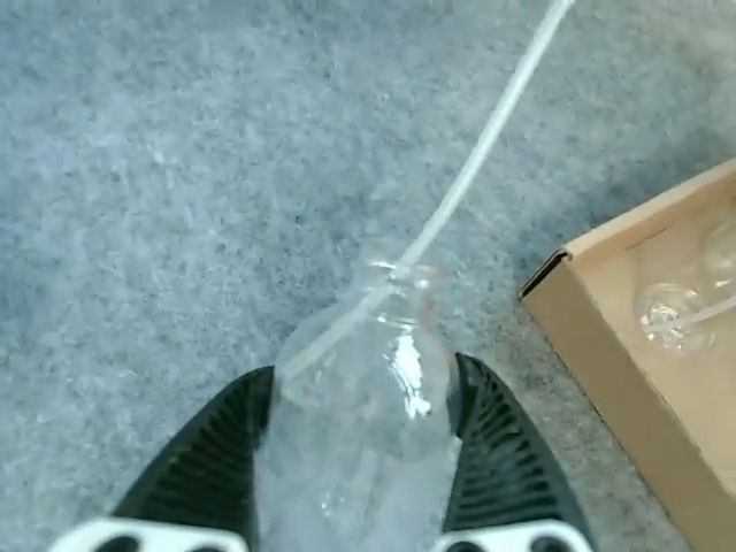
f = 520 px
What is the distance between the camera and the open bottle at (366, 397)?
1) 11.6 cm 2) 6.9 cm
1
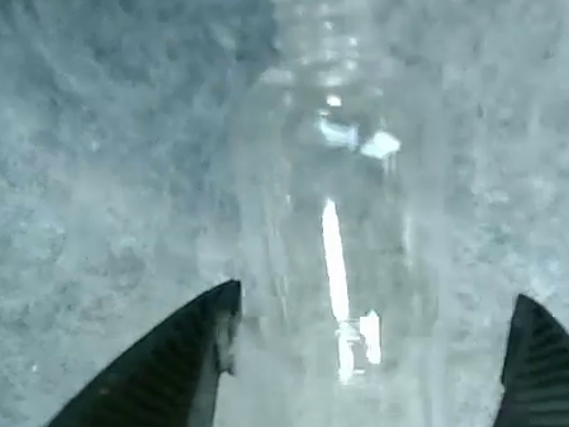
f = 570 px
What is the distance between the camera and the spot at (44, 145)?
1) 13.6 cm 2) 20.2 cm
1
